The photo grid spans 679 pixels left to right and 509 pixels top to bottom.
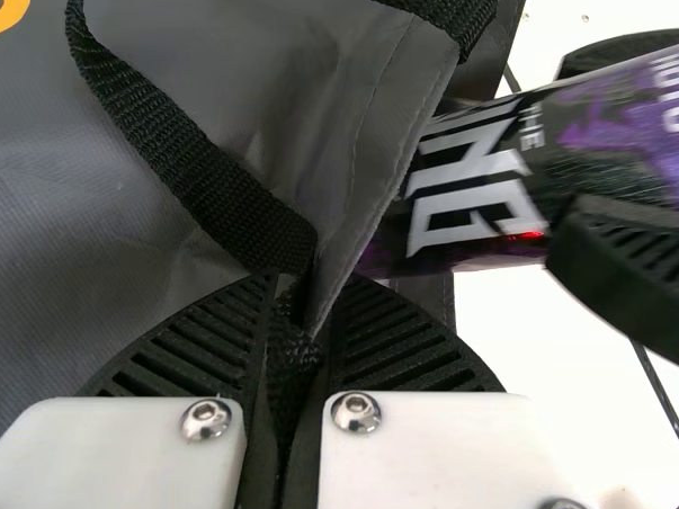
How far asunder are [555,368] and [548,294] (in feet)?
0.237

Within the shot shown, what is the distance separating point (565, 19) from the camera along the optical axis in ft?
1.964

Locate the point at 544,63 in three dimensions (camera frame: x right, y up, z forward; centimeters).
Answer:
(26.1, 24.3, 54.9)

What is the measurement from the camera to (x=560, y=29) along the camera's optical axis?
58.6 centimetres

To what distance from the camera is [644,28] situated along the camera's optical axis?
0.638 m

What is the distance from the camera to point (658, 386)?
0.475m

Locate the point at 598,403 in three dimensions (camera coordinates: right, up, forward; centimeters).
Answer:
(25.3, -14.6, 43.1)

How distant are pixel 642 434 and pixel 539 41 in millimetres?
473

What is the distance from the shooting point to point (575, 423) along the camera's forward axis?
41.2 centimetres

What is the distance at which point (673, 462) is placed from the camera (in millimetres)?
454

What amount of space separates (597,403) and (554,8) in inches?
20.21

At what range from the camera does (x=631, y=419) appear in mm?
445

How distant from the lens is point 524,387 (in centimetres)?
39.7

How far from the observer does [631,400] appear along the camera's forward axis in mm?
452

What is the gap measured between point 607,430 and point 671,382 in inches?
4.95

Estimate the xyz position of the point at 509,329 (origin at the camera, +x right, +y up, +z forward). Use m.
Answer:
(0.157, -0.069, 0.408)
